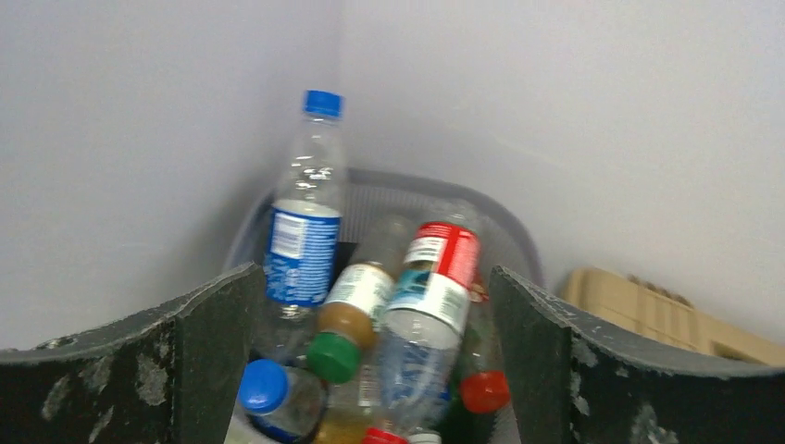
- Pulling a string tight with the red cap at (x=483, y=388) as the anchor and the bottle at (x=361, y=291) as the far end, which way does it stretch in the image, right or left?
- Left
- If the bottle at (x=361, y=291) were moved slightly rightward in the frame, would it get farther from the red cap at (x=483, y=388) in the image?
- No
